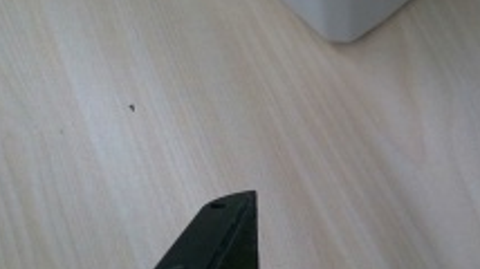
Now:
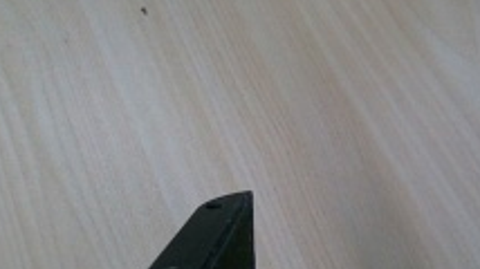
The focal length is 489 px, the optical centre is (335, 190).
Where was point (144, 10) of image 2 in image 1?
[132, 106]
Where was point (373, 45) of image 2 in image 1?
[334, 149]
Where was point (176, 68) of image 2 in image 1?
[158, 161]
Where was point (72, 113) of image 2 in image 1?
[65, 198]
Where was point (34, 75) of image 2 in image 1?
[32, 162]
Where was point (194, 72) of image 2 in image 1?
[174, 166]
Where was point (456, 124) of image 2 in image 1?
[403, 223]
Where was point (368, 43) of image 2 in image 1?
[330, 146]
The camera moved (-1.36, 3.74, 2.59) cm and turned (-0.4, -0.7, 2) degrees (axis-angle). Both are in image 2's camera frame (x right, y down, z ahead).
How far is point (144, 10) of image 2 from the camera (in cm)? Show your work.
Match in image 1: (132, 106)
Lens distortion: small
Corrected for the turn = (132, 106) rotated by (0.4, 0.7, -2) degrees = (136, 110)
Shift in y = 110 − 10 = 100 px
Pixels from centre = 110 − 190 = -80 px
Depth = (focal length × move down − pixels from centre × move ahead) / shift = (489 × 3.74 − (-80) × 2.59) / 100 = (1828.86 − (-207.2)) / 100 = 2036.06 / 100 = 20.4 cm
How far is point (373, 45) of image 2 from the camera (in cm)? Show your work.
Match in image 1: (334, 149)
Lens distortion: small
Corrected for the turn = (334, 149) rotated by (0.4, 0.7, -2) degrees = (338, 146)
Shift in y = 146 − 45 = 101 px
Pixels from centre = 146 − 190 = -44 px
Depth = (focal length × move down − pixels from centre × move ahead) / shift = (489 × 3.74 − (-44) × 2.59) / 101 = (1828.86 − (-113.96)) / 101 = 1942.82 / 101 = 19.2 cm
